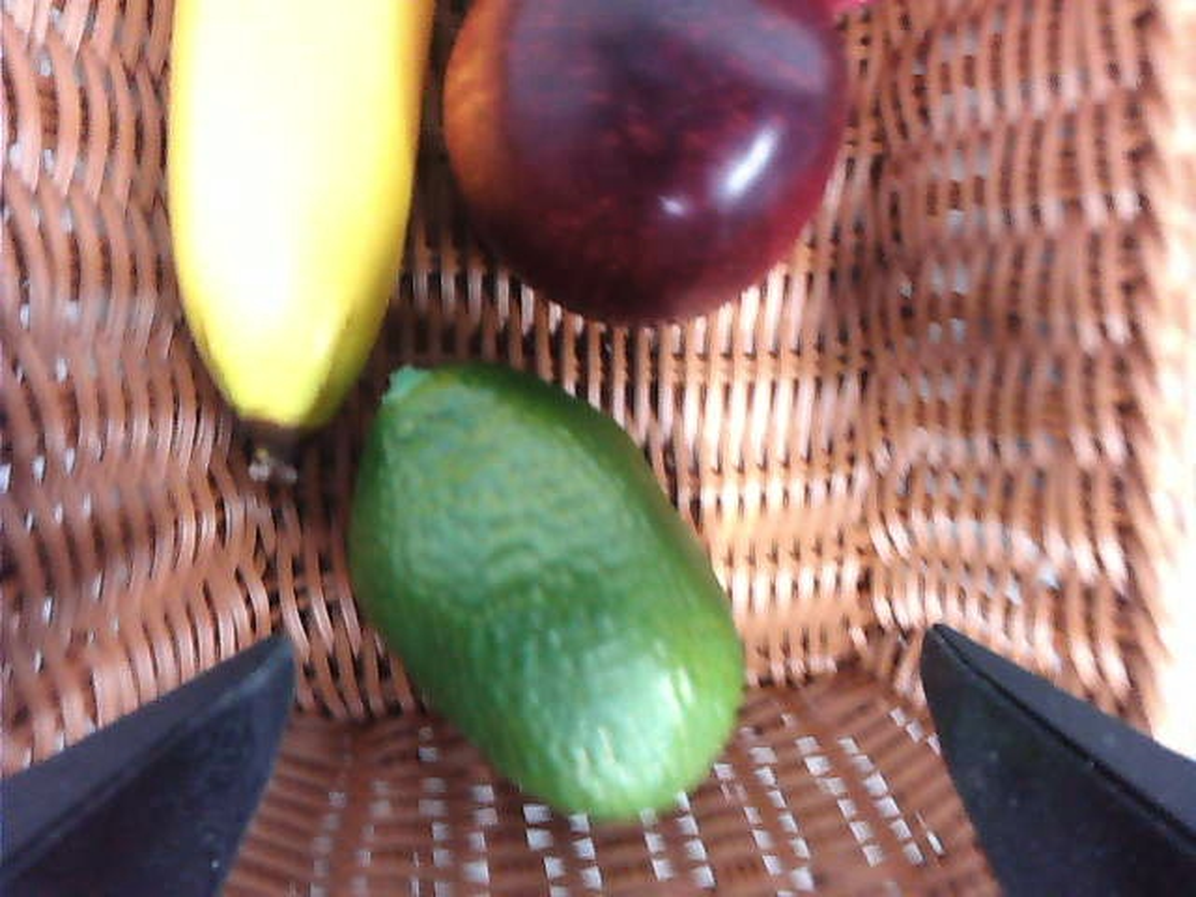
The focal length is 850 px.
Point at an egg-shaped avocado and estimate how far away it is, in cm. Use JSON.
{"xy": [542, 589], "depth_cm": 12.9}
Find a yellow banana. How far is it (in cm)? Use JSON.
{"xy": [292, 187], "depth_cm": 13.4}
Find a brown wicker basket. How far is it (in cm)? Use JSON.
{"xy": [972, 374], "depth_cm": 16.7}
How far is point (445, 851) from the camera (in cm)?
15.3
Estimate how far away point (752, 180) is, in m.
0.124
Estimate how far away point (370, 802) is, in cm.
16.2
